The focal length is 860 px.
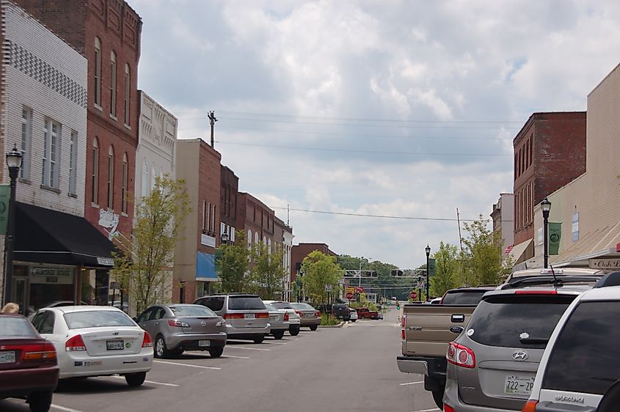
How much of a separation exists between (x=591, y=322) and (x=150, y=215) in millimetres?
25996

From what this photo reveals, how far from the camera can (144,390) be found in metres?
16.0

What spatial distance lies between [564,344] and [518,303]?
3645 mm

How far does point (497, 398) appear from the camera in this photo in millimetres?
8680

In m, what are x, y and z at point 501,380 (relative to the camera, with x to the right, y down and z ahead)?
(1.93, 1.76, 8.70)

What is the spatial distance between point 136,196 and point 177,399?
23973 mm

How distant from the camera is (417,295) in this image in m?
76.7

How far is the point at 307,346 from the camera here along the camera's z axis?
3016 centimetres

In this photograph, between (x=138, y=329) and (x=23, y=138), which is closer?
(x=138, y=329)

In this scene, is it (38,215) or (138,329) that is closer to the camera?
(138,329)

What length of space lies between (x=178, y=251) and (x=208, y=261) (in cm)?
368

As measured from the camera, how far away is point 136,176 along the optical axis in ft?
123

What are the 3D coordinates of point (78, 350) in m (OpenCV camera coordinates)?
(-4.07, 2.53, 15.16)

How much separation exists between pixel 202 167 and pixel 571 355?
47.0m

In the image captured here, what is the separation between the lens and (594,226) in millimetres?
35062

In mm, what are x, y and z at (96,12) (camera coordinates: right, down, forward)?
(-7898, -7179, 31984)

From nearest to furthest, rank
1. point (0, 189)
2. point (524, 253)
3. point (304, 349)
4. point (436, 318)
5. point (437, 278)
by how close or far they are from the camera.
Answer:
1. point (436, 318)
2. point (0, 189)
3. point (304, 349)
4. point (524, 253)
5. point (437, 278)

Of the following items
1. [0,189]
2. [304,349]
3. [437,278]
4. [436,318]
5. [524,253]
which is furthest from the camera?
[437,278]

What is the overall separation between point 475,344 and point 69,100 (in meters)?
23.0

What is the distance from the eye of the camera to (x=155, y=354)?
940 inches

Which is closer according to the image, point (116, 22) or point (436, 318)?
point (436, 318)

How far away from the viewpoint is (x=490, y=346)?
875cm

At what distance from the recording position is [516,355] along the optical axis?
340 inches
